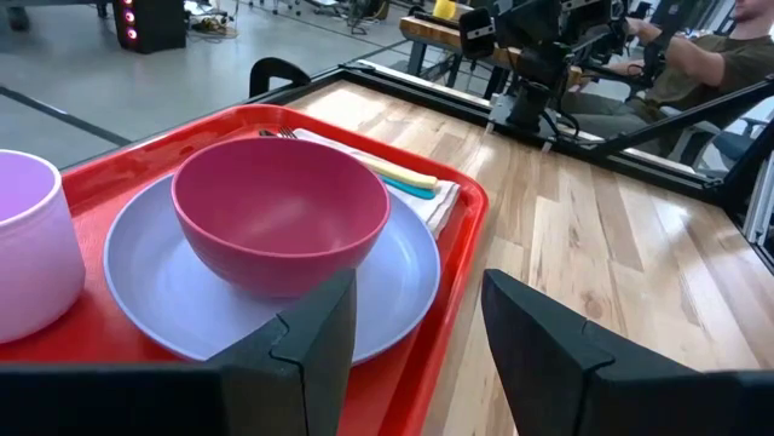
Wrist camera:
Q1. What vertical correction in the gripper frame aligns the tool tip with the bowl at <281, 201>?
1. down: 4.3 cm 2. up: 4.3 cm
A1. 1

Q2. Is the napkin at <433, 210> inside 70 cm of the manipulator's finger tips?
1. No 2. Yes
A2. 2

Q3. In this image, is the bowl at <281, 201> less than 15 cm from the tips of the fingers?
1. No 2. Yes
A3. 1

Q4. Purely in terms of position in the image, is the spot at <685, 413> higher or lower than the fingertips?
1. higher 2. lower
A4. 2

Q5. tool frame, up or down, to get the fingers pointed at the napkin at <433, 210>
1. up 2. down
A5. 2

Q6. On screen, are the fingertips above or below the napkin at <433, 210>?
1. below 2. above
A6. 1

